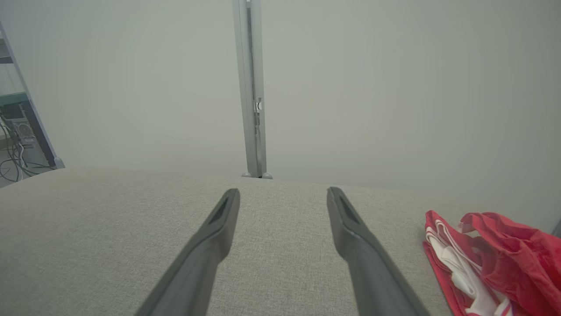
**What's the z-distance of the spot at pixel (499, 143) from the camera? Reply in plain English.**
Maybe 55 cm.

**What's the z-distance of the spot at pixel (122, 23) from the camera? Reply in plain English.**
Maybe 65 cm.

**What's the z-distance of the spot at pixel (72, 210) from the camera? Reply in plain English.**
Maybe 35 cm.

